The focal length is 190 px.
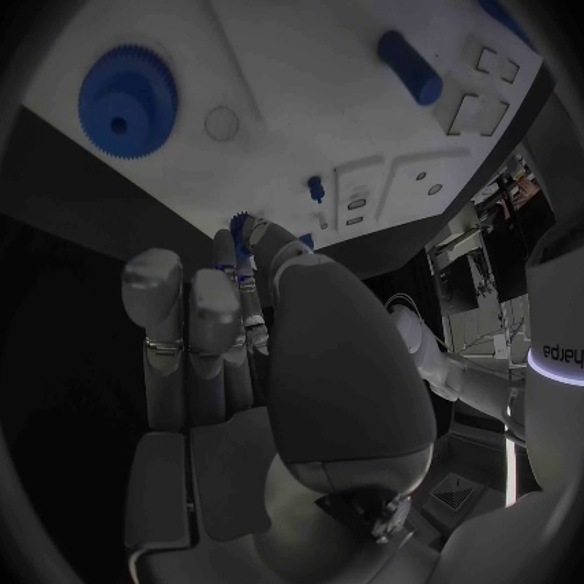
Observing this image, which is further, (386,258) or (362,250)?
(386,258)

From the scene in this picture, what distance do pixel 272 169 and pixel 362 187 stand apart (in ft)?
0.332

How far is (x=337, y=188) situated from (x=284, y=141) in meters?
0.078

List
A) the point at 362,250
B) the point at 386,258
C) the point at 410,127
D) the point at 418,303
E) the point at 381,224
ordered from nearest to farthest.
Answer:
the point at 410,127 < the point at 381,224 < the point at 362,250 < the point at 386,258 < the point at 418,303

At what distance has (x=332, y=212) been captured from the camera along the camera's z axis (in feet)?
0.746

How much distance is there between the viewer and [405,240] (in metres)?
0.377

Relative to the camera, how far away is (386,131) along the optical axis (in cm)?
12.5

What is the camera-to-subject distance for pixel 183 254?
9.04 inches

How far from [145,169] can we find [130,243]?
113 mm

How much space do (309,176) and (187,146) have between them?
0.359 feet

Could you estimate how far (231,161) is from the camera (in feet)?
0.417

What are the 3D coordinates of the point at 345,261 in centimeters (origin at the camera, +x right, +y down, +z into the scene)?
(12.7, -5.8, 42.2)

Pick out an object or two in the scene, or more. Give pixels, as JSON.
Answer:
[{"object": "blue gear", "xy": [127, 104]}]

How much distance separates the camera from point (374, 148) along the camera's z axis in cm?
14.1

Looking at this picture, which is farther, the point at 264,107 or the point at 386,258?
the point at 386,258

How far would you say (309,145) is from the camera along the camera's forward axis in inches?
5.13

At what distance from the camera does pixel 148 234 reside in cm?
16.9

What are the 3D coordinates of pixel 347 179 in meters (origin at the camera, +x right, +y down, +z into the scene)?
(0.056, -0.090, 0.167)
